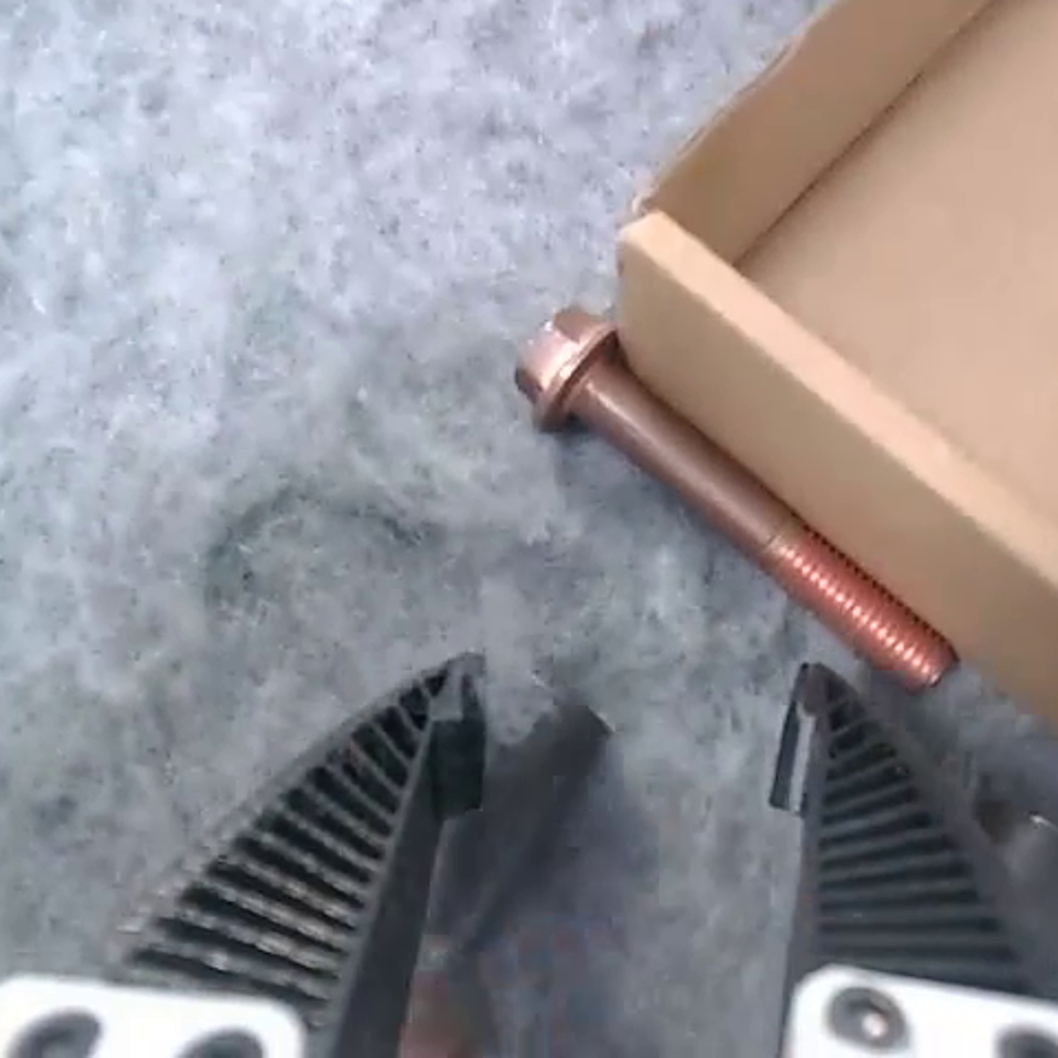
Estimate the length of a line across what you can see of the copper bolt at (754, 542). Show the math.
Physical size ≈ 7.0 cm
Edge pixels: (539, 337), (887, 669)
Size in pixels = sqrt((887 - 539)^2 + (669 - 337)^2) = 481 px
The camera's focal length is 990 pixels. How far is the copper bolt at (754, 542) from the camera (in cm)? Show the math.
Distance from the camera = focal length * physical size / size in pixels = 990 * 7.0 / 481 = 14.4 cm
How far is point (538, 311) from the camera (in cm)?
16.8
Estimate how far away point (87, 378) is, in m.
0.165
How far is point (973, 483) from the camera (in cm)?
11.1
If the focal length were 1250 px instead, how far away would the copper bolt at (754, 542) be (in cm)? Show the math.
Distance from the camera = focal length * physical size / size in pixels = 1250 * 7.0 / 481 = 18.2 cm
